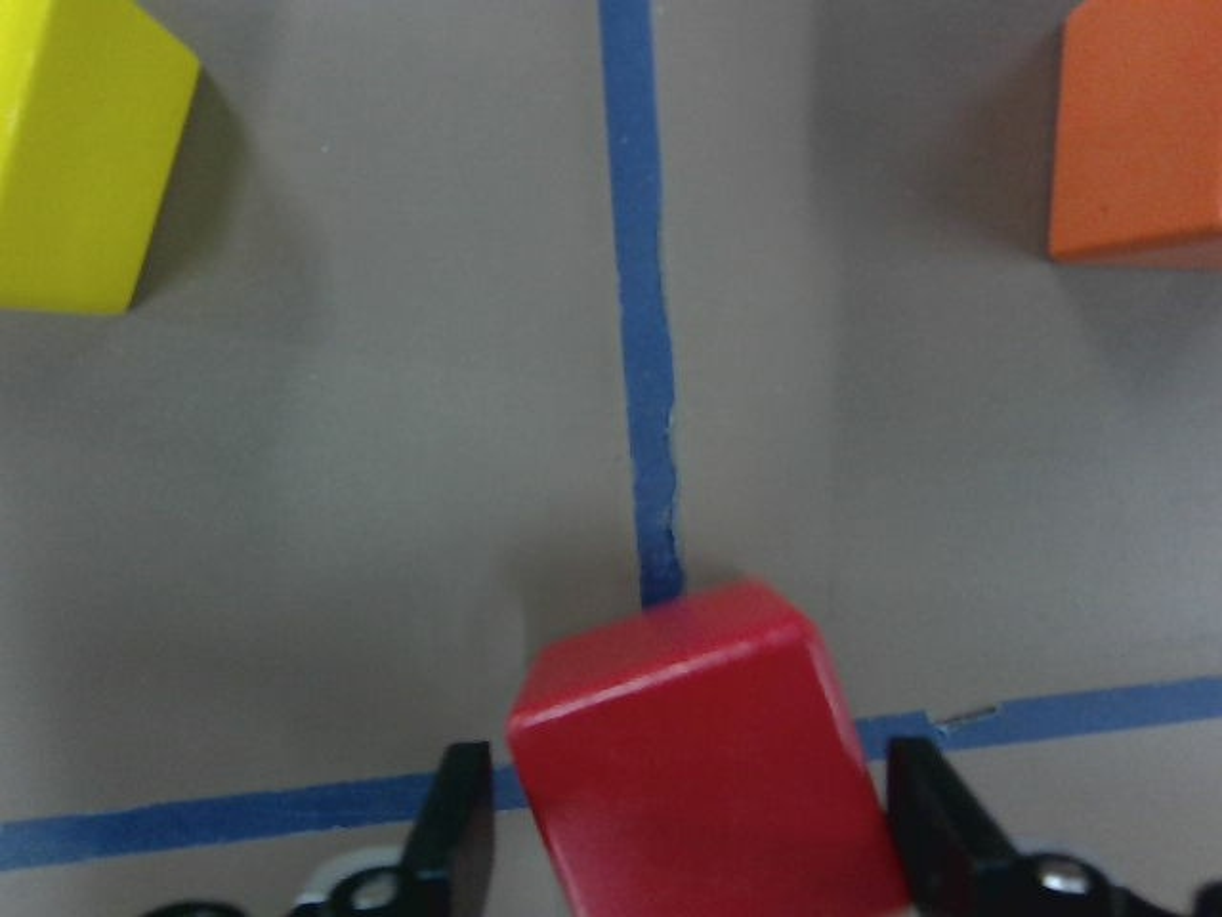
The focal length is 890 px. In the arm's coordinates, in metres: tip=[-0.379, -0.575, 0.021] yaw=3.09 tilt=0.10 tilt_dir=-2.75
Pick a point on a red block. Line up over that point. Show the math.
Red block: at (694, 772)
Spot straight below the gripper: (684, 779)
Offset right in the picture ≈ -0.003 m
Offset up in the picture ≈ 0.013 m
Picture right, in the arm's axes = (cos(yaw), sin(yaw)) = (cos(3.09), sin(3.09)) = (-0.999, 0.052)
Picture up, in the arm's axes = (-sin(yaw), cos(yaw)) = (-0.052, -0.999)
Move = offset right · picture right + offset up · picture up = -0.003 · (-0.999, 0.052) + 0.013 · (-0.052, -0.999) = (0.002, -0.013) m
Target = tip + move = (-0.379, -0.575) + (0.002, -0.013) = (-0.377, -0.588) m
Length of the move = √(0.002² + (-0.013)²) = 0.013 m
Lined up to begin with (within 0.02 m)? 0.013 < 0.02, so yes
